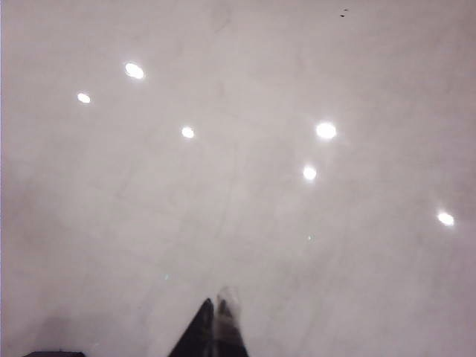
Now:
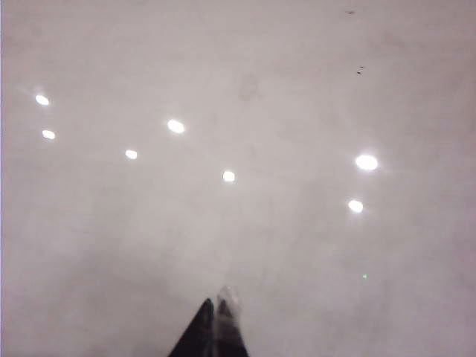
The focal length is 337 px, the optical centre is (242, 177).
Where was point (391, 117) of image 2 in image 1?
[369, 69]
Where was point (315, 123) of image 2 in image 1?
[290, 68]
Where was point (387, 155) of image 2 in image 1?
[360, 109]
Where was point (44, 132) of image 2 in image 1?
out of view
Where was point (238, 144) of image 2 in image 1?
[204, 82]
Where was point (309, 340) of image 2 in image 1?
[262, 291]
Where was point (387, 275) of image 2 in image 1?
[346, 231]
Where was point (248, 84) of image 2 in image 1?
[220, 14]
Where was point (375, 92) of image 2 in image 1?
[356, 41]
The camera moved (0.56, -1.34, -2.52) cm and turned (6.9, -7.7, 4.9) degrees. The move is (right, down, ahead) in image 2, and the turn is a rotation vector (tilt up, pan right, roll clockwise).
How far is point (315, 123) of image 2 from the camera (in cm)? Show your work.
Match in image 1: (290, 68)
Lens distortion: small
Corrected for the turn = (290, 68) rotated by (-6.9, 7.7, -4.9) degrees = (327, 104)
Disparity in y = 104 - 123 = -19 px
Pixels from centre = 104 - 177 = -73 px
Depth = (focal length * move down - pixels from centre * move ahead) / disparity = (337 * (-1.34) - (-73) * (-2.52)) / (-19) = (-451.58 - 183.96) / (-19) = -635.54 / (-19) = 33.4 cm
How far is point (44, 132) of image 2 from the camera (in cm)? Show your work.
Match in image 1: out of view, so can't triangulate
Estimated depth: about 37.4 cm
